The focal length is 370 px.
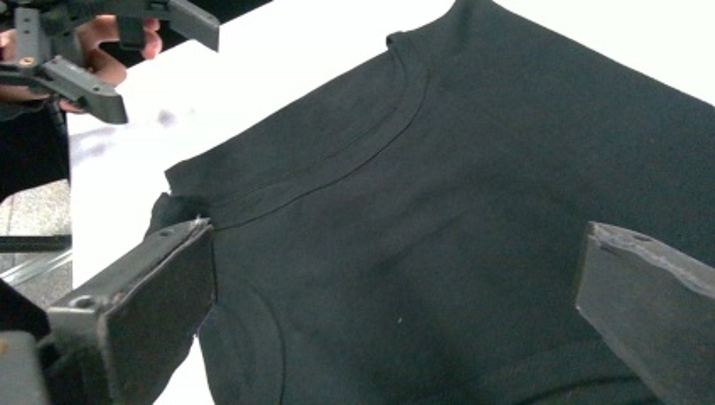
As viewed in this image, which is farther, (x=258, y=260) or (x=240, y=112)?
(x=240, y=112)

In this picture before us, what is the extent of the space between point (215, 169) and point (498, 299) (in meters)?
0.222

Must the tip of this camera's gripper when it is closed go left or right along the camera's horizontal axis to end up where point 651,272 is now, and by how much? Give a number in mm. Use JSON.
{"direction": "right", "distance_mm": 47}

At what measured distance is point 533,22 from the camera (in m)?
0.301

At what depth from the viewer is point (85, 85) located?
0.666 ft

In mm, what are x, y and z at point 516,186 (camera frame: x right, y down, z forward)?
(95, -9, 217)

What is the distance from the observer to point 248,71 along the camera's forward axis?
362 millimetres

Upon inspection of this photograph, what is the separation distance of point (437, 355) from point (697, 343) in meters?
0.120

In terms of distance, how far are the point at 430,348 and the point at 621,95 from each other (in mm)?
205

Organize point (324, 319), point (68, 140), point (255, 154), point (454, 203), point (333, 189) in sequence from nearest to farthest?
point (324, 319)
point (454, 203)
point (333, 189)
point (255, 154)
point (68, 140)

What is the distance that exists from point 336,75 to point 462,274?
214 mm

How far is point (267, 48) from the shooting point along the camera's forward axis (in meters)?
0.380

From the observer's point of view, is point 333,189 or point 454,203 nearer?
point 454,203

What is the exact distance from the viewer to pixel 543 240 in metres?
0.194

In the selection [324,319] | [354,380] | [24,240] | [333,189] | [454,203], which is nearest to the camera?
[354,380]

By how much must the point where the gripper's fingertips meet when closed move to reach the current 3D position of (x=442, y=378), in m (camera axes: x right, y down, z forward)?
(0.029, 0.073, 0.051)

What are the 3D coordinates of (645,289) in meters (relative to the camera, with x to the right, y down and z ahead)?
(0.056, 0.017, 0.070)

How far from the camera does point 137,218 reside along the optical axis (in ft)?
0.906

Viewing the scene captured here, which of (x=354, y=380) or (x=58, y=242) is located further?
(x=58, y=242)

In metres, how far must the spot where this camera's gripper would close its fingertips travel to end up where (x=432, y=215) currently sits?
0.112

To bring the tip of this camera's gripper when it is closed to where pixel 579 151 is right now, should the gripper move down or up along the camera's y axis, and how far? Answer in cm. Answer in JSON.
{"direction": "up", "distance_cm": 3.8}

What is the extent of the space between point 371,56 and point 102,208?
0.850 ft

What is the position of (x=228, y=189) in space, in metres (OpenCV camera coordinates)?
(-0.095, -0.009, 0.270)

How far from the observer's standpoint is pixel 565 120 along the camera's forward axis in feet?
0.776

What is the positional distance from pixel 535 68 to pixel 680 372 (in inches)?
10.00

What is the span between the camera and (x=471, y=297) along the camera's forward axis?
185 millimetres

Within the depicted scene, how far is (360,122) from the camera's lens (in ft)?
0.922
